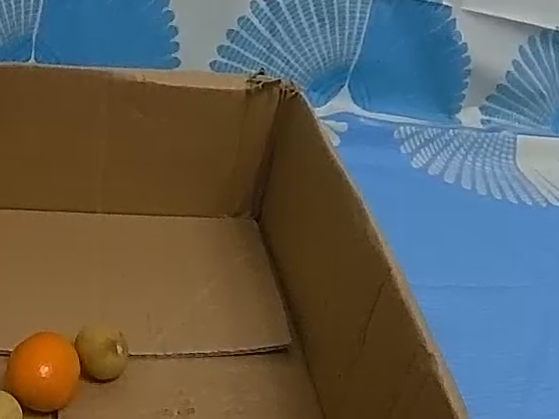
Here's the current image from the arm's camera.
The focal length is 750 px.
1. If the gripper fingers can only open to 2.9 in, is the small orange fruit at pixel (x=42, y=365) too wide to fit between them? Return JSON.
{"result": false}
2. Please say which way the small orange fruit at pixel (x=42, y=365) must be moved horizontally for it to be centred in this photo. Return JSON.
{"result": "right"}
